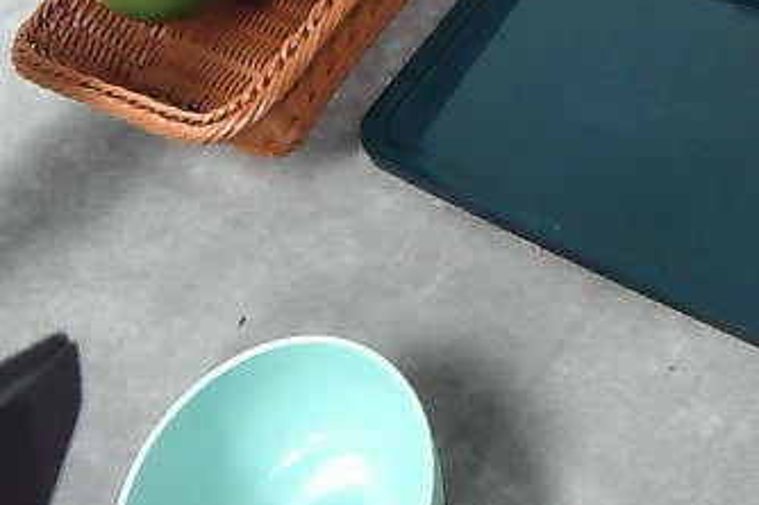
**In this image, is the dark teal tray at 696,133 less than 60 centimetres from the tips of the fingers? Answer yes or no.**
Yes.

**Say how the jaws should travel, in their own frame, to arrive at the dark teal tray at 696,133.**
Right by 10.5 centimetres / down by 9.6 centimetres / forward by 31.0 centimetres.

